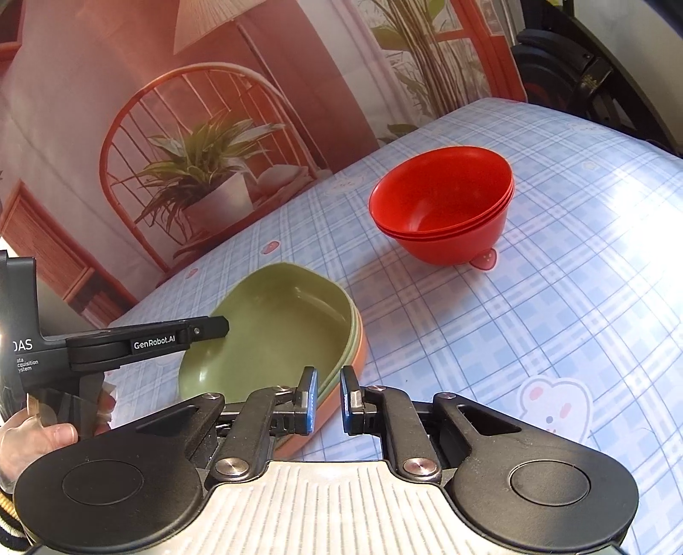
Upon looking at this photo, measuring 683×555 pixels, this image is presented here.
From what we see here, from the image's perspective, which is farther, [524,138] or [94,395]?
[524,138]

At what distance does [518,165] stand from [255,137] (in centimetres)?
44.5

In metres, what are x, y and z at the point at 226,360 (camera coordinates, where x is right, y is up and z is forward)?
(-0.076, -0.045, 0.225)

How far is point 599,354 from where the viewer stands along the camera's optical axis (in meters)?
0.136

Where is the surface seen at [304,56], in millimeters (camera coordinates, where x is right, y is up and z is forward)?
(-43, 423, 438)

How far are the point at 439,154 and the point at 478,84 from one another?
439 millimetres

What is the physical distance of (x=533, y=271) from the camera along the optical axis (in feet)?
0.645

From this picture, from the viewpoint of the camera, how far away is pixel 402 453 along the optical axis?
6.1 centimetres

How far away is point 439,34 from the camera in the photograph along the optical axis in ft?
1.387

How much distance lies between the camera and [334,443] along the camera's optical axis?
0.195m

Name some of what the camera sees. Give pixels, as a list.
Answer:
- green plates (273, 328)
- orange plate (354, 363)

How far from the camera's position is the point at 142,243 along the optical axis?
0.601 metres

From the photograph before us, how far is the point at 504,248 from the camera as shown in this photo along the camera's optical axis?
0.223m

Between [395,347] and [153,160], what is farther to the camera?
[153,160]

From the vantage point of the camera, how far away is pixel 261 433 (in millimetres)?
70

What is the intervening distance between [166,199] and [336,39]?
0.442 m

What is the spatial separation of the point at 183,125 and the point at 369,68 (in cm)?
35.3

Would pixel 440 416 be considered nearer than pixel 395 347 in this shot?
Yes
